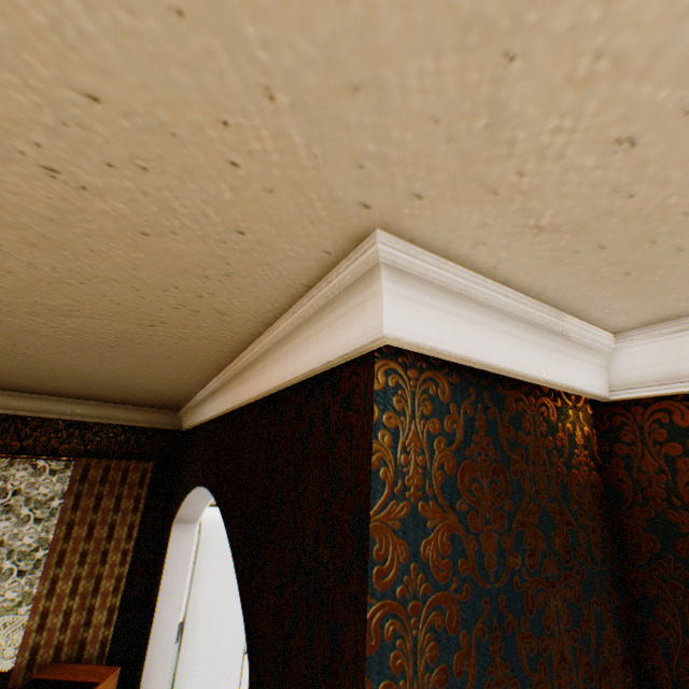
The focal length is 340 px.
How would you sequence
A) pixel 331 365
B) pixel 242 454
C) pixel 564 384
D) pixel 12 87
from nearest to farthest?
pixel 12 87 < pixel 331 365 < pixel 564 384 < pixel 242 454

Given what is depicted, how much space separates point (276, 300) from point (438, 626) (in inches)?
38.5

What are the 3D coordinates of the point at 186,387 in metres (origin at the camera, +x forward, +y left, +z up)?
(2.70, 1.24, -0.33)

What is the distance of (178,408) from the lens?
157 inches

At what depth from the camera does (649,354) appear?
1.19 metres

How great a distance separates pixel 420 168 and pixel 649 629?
1.55 metres

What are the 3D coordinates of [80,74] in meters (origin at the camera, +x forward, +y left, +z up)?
(0.50, 0.38, 0.39)

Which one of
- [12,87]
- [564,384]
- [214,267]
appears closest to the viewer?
[12,87]

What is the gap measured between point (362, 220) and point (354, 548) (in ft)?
2.44

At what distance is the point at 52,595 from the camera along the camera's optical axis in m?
3.26

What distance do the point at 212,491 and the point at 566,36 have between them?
249 centimetres

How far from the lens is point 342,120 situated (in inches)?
21.1

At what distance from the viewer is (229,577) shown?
12.6 ft

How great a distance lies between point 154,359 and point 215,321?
33.2 inches

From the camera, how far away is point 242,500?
5.31 feet

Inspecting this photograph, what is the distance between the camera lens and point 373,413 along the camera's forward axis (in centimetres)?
85

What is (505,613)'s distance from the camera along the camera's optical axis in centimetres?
90

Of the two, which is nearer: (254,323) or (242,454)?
(254,323)

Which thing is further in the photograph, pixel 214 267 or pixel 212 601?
pixel 212 601

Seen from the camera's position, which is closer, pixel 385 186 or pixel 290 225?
pixel 385 186

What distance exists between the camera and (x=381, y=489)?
81 centimetres

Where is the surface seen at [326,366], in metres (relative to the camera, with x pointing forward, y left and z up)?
(1.09, 0.06, -0.07)

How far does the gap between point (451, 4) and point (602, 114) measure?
0.92ft
